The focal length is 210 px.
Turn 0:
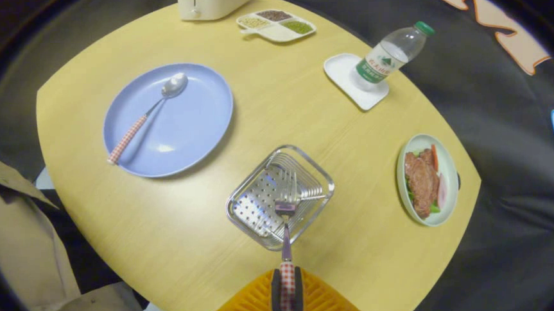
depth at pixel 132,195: 10.4 inches
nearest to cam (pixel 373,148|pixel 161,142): Pixel 161,142
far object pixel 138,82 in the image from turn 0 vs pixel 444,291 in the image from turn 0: Pixel 444,291 in the image from turn 0
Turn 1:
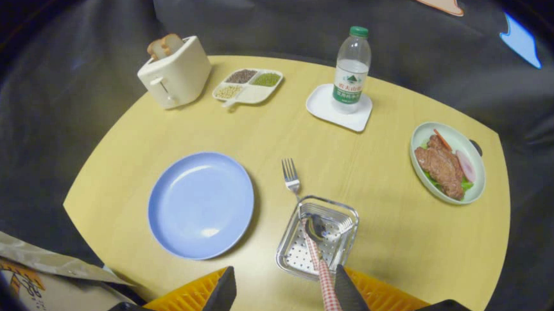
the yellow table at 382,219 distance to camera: 11.9 inches
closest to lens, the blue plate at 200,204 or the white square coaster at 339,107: The blue plate
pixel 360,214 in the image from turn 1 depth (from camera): 12.3 inches
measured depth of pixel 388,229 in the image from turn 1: 11.4 inches
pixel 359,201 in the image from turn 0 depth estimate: 12.7 inches
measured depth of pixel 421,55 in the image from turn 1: 16.3 inches
